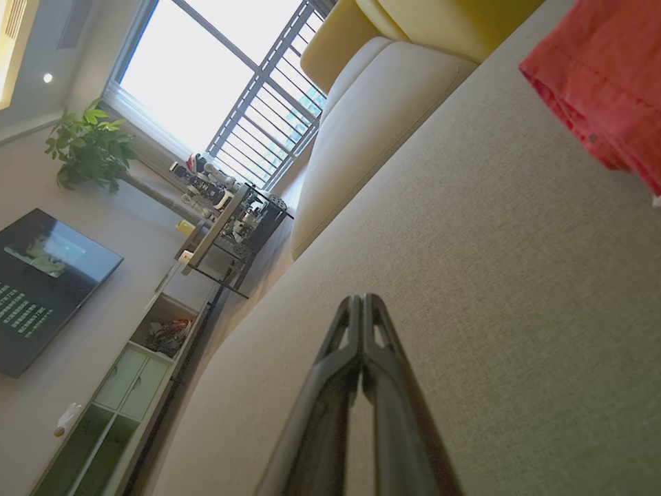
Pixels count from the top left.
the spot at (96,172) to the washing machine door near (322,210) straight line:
can't see any washing machine door
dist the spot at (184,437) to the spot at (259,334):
20.8 centimeters
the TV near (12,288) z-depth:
233.7 centimeters
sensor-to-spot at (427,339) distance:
21.2 centimeters
